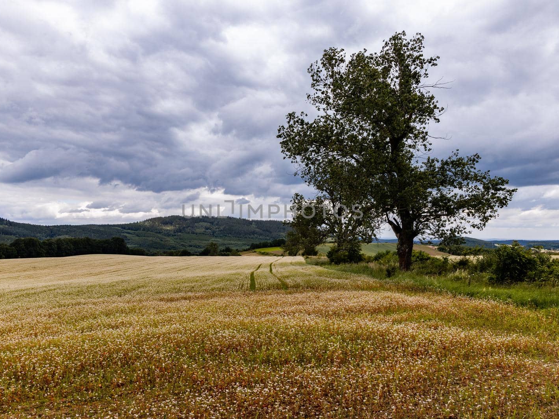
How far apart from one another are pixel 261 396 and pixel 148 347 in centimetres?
406

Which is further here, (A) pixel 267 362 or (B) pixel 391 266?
(B) pixel 391 266

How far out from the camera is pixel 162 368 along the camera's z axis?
694cm

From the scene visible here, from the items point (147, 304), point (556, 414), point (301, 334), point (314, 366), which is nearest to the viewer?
point (556, 414)

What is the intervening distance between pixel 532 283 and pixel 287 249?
56.1ft

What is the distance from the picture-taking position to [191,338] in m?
8.60

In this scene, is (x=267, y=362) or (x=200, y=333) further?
(x=200, y=333)

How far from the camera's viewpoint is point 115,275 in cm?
3593

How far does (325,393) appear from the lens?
19.2 ft

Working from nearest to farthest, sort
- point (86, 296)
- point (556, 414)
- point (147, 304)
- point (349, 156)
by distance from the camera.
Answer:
point (556, 414) → point (147, 304) → point (86, 296) → point (349, 156)

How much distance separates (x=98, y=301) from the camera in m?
17.3

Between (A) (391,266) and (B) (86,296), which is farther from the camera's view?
(A) (391,266)

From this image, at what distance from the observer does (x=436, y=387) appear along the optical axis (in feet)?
19.7

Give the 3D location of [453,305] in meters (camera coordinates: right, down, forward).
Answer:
(7.52, 4.15, 13.04)

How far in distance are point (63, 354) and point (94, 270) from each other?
44067mm

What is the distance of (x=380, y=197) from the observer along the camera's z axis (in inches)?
868

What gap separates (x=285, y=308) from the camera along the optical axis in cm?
1321

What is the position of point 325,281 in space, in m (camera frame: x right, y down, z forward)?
(3.68, 5.80, 23.90)

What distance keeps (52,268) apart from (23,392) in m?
51.6

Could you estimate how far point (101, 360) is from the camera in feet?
24.1

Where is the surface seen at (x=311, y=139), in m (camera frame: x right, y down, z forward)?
(2.62, -5.76, 24.60)

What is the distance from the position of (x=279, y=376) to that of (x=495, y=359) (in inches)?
201

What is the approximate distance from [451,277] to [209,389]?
64.7ft
